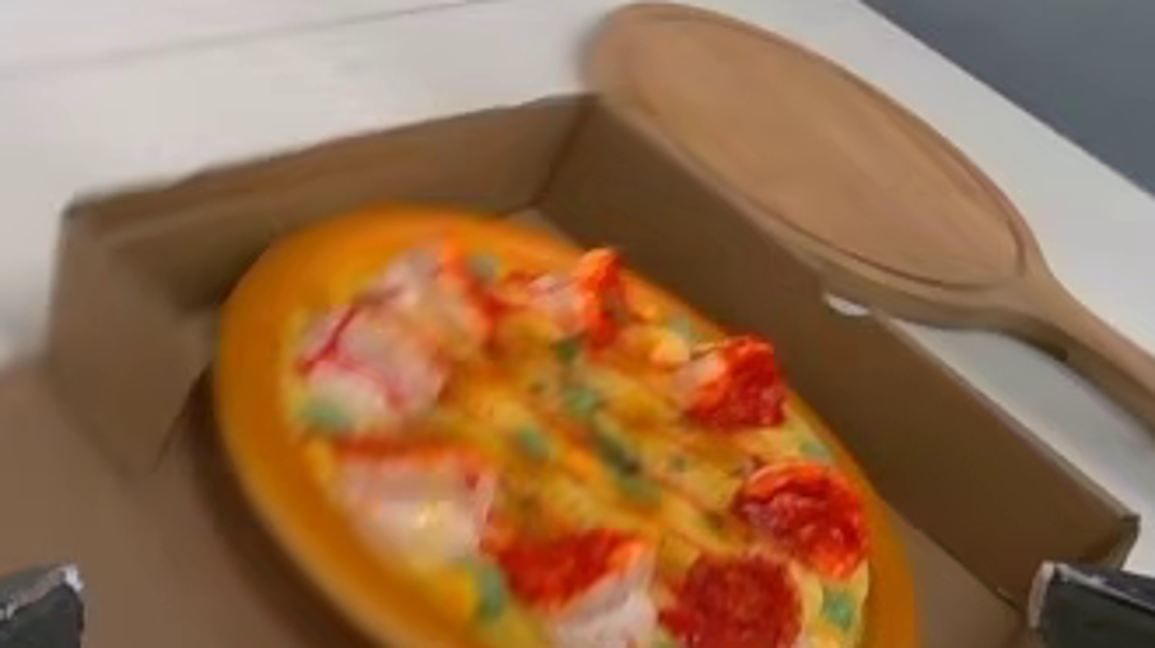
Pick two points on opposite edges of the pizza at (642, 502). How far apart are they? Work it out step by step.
True span ≈ 14.3 cm
Opposite edges: (304, 305), (863, 631)
Span in the image = √((863 - 304)² + (631 - 305)²) = 647 px
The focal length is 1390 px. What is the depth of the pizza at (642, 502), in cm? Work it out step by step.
Distance = focal length × true span / span in the image = 1390 × 14.3 / 647 = 30.7 cm
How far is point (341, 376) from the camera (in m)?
0.289
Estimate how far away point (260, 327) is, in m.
0.293
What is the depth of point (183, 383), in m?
0.272
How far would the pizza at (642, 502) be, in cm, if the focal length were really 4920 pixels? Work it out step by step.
Distance = focal length × true span / span in the image = 4920 × 14.3 / 647 = 108.7 cm
